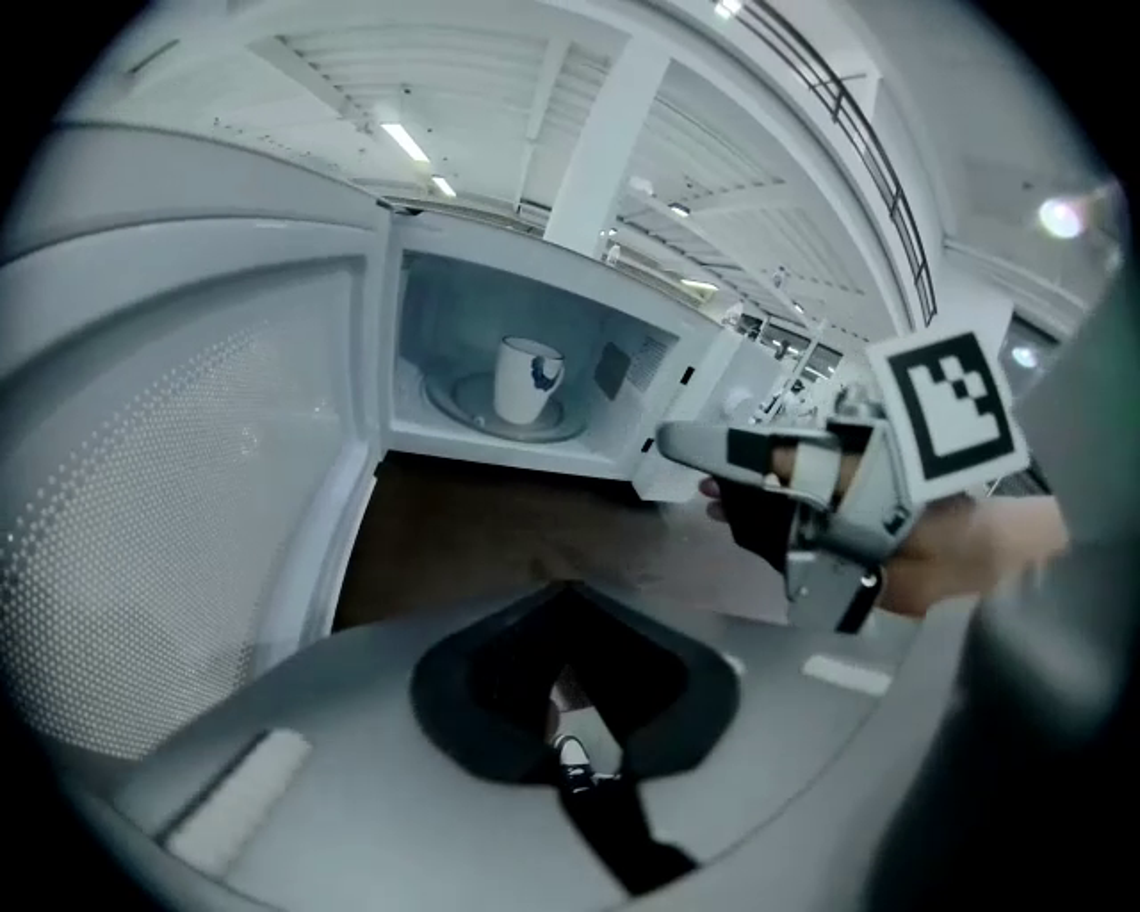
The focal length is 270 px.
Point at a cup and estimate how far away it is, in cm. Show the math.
Pixel: (526, 380)
Opposite edges: (496, 379), (558, 384)
Span in the image = sqrt((558 - 496)**2 + (384 - 379)**2) = 62 px
True span ~ 6.9 cm
Depth = focal length * true span / span in the image = 270 * 6.9 / 62 = 30.0 cm
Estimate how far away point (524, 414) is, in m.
0.314
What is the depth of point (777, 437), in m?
0.120
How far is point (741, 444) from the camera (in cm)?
12.9
